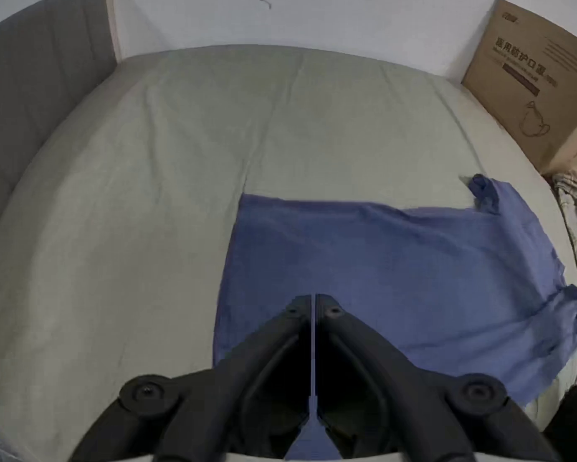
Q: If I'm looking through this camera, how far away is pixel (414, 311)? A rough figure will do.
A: 25 cm
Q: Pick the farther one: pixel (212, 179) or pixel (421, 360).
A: pixel (212, 179)
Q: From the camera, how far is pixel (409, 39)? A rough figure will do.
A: 63 cm
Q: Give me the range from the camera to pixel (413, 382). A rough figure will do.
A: 5 cm
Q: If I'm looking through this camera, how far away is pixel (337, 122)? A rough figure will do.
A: 43 cm
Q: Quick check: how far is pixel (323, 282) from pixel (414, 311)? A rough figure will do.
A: 12 cm
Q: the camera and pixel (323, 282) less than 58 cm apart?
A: yes
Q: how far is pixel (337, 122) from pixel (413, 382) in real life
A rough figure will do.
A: 46 cm
